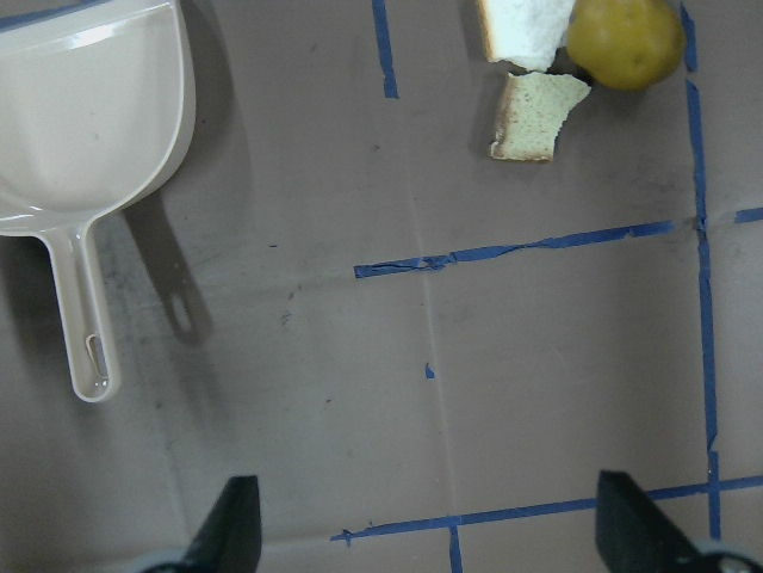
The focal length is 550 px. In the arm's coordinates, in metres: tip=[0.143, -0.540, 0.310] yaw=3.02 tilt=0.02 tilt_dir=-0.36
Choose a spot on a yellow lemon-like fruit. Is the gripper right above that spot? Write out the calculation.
Yellow lemon-like fruit: at (628, 42)
Spot straight below the gripper: (405, 314)
Offset right in the picture ≈ 0.158 m
Offset up in the picture ≈ 0.199 m
Picture right, in the arm's axes = (cos(yaw), sin(yaw)) = (cos(3.02), sin(3.02)) = (-0.993, 0.121)
Picture up, in the arm's axes = (-sin(yaw), cos(yaw)) = (-0.121, -0.993)
Move = offset right · picture right + offset up · picture up = 0.158 · (-0.993, 0.121) + 0.199 · (-0.121, -0.993) = (-0.181, -0.178) m
Target = tip + move = (0.143, -0.540) + (-0.181, -0.178) = (-0.038, -0.718) m
Length of the move = √((-0.181)² + (-0.178)²) = 0.254 m
Lined up (within 0.02 m)? 0.254 ≥ 0.02, so no
